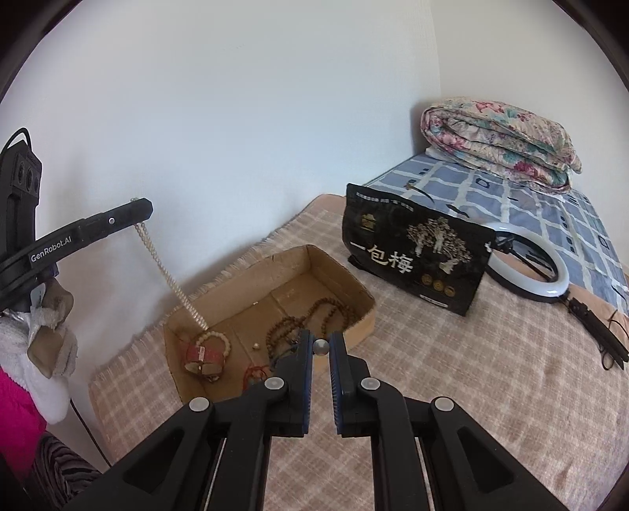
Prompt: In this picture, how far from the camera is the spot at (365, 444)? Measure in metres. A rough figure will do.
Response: 0.21 metres

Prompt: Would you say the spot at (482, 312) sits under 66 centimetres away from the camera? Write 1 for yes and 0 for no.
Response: 1

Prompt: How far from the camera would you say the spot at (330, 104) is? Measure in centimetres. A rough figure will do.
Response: 51 centimetres

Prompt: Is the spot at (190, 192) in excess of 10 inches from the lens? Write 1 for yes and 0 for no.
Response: 1

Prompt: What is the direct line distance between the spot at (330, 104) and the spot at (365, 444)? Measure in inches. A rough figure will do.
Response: 27 inches

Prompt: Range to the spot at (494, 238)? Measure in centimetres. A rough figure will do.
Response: 23 centimetres

